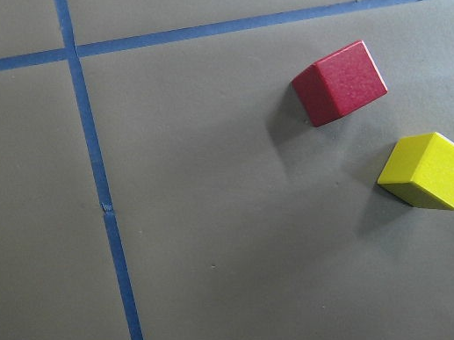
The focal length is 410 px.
depth at the red block	13 inches
